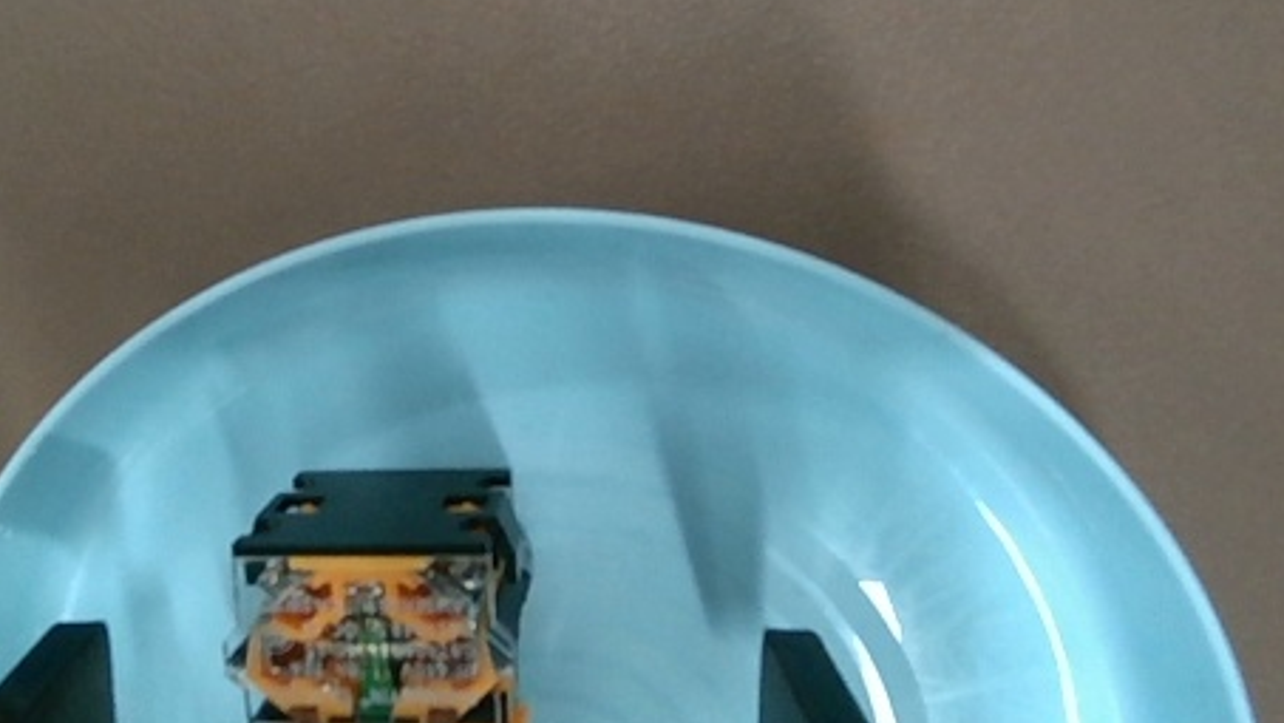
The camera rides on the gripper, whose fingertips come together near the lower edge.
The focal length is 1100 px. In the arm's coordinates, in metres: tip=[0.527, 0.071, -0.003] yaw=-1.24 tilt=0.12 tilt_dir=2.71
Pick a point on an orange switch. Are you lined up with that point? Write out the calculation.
Orange switch: pixel (378, 676)
Going straight down, the gripper lands at: (436, 688)
Error right in the image ≈ -0.003 m
Error up in the image ≈ 0.015 m
Image right, in the arm's axes = (cos(yaw), sin(yaw)) = (cos(-1.24), sin(-1.24)) = (0.325, -0.946)
Image up, in the arm's axes = (-sin(yaw), cos(yaw)) = (0.946, 0.325)
Move = error right × image right + error up × image up = -0.003 × (0.325, -0.946) + 0.015 × (0.946, 0.325) = (0.013, 0.008) m
Goal = tip + move = (0.527, 0.071) + (0.013, 0.008) = (0.540, 0.079) m
Distance to move = √(0.013² + 0.008²) = 0.015 m
Lined up (within 0.02 m)? 0.015 < 0.02, so yes
